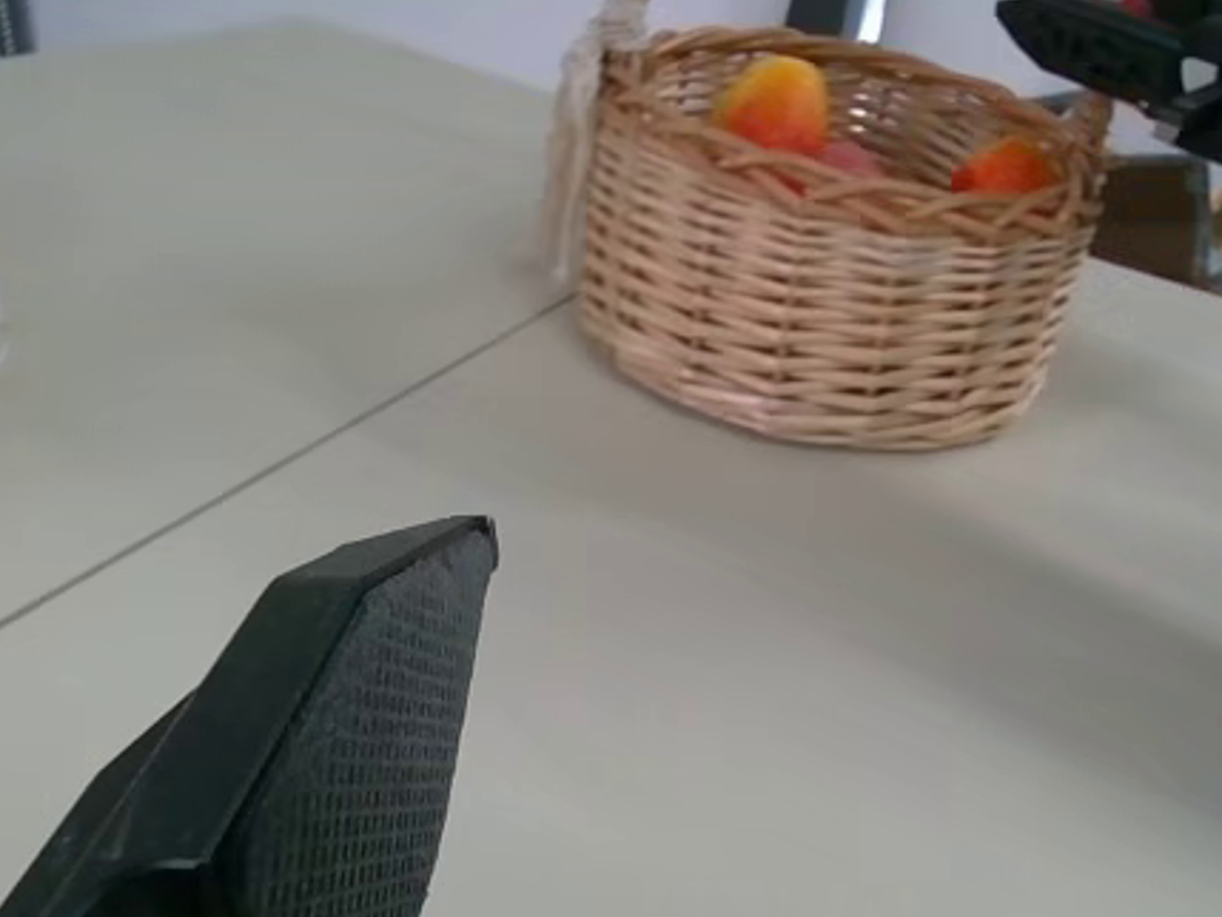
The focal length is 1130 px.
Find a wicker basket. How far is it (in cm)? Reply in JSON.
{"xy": [810, 303], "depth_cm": 36.4}
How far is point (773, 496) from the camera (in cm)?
36.5
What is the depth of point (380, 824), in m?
0.08
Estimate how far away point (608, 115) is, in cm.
38.6
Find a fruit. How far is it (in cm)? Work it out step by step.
Pixel: (779, 101)
Endpoints: (725, 95), (827, 110)
Span in pixels = sqrt((827 - 725)**2 + (110 - 95)**2) = 103 px
Actual span ~ 4.0 cm
Distance from the camera = focal length * actual span / span in pixels = 1130 * 4.0 / 103 = 43.9 cm
